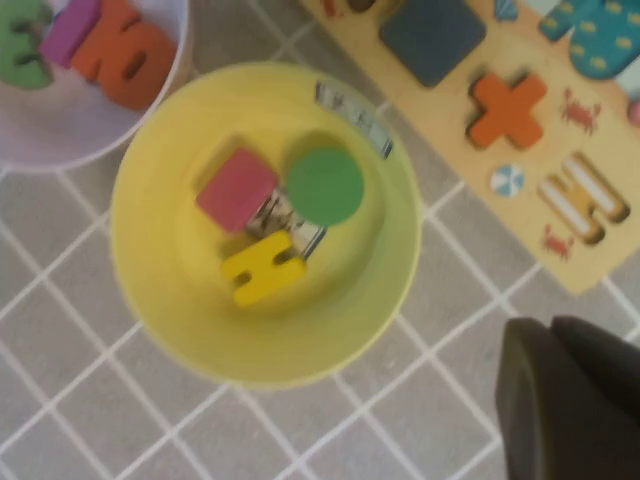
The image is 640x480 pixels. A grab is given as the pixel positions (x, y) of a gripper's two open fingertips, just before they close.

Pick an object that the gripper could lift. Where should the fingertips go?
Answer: [[491, 179], [515, 41]]

